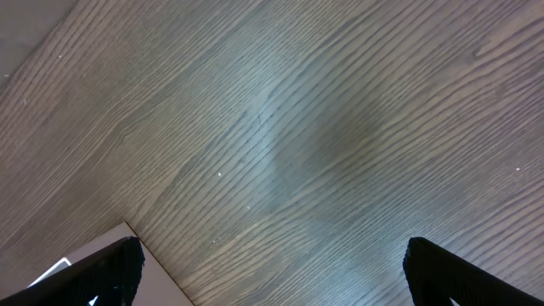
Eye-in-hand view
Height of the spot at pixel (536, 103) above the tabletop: 0.0 cm
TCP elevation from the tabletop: 25.9 cm
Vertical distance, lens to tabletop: 34.8 cm
